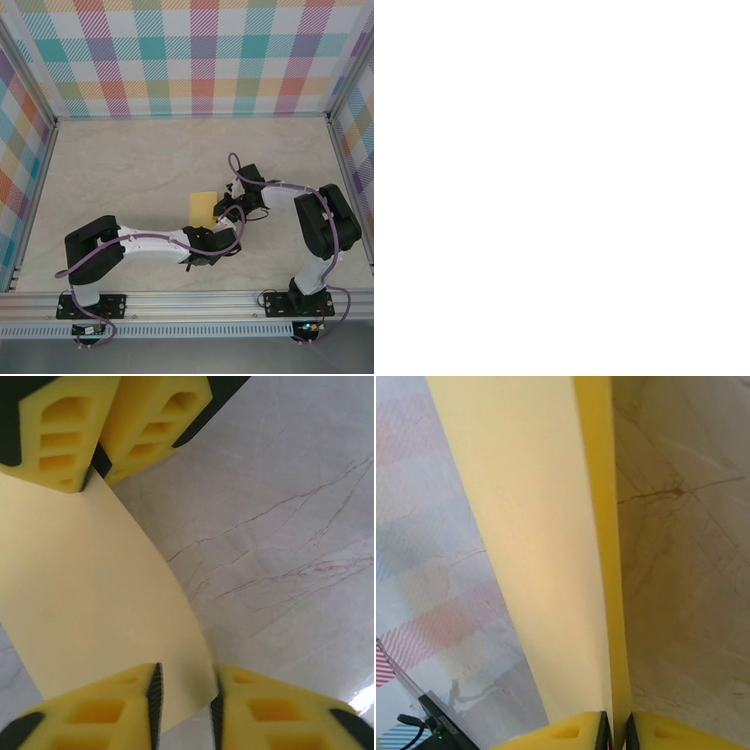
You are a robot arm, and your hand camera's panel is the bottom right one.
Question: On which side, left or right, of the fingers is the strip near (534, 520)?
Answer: Left.

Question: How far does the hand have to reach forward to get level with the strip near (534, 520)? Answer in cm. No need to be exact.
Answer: 4 cm.

